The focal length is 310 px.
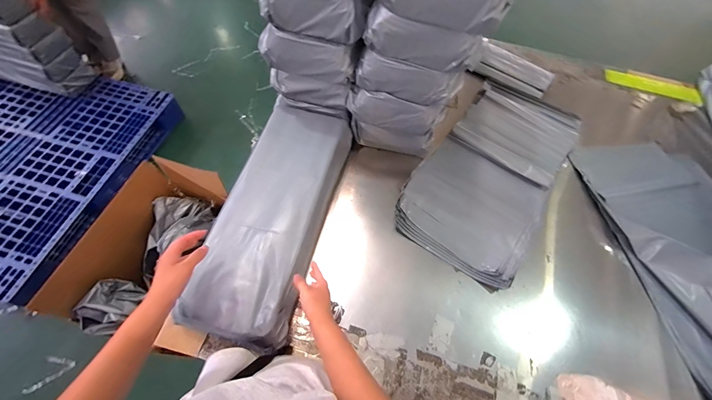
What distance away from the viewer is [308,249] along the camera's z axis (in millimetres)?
759

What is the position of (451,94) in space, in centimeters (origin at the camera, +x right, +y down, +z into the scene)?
(23.2, -25.6, 74.9)

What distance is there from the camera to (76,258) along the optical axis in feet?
2.27

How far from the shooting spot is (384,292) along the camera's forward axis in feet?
2.54

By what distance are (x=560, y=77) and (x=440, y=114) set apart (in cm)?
70.9

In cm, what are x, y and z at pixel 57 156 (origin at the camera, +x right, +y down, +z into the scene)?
(-155.5, -22.6, 160.5)

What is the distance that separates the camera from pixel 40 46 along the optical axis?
1589 mm

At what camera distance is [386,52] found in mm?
685

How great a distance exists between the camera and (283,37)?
2.402 feet

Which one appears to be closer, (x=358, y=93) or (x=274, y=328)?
(x=274, y=328)

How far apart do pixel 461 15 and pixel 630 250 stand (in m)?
0.81

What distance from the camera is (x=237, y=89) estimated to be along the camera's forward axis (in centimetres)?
210.0

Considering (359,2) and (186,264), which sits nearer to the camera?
(186,264)

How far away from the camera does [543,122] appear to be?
3.305 ft

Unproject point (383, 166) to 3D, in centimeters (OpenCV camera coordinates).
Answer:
(9.2, -11.1, 102.5)

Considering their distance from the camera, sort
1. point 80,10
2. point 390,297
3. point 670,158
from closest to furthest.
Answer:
point 390,297
point 670,158
point 80,10

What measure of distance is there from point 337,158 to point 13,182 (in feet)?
5.77

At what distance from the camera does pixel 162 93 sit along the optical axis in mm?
1878

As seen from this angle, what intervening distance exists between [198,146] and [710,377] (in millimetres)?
2319

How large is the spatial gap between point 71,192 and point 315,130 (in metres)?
1.46

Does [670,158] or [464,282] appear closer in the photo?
[464,282]

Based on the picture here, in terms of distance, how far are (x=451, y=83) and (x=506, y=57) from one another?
59.3 cm

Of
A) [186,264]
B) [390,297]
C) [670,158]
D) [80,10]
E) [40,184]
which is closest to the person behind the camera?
[186,264]
